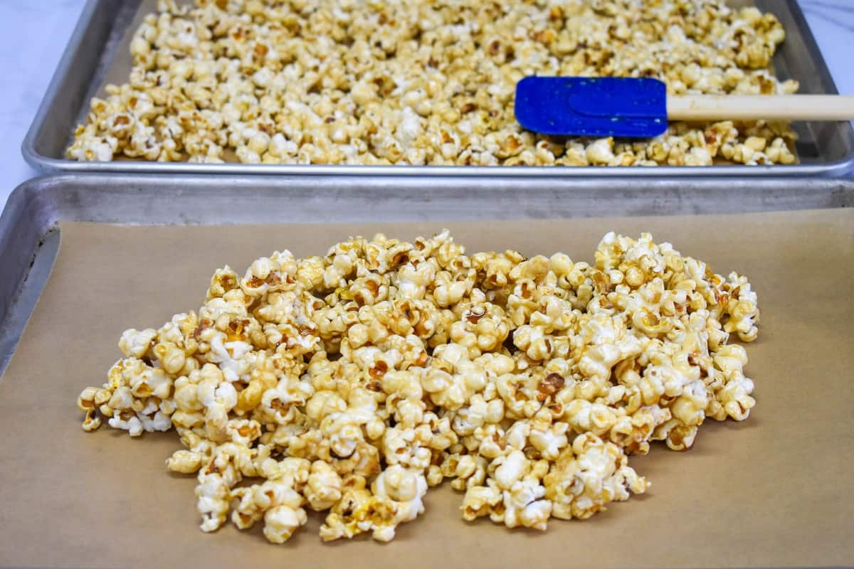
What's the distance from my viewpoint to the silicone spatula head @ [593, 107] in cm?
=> 76.8
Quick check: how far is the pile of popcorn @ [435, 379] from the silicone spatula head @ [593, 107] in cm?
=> 23.9
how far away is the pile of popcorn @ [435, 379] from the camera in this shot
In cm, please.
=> 60.0
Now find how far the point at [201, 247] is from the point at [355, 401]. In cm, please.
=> 17.2
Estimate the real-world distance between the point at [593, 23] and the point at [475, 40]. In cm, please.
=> 7.4
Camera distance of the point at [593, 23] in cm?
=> 83.9
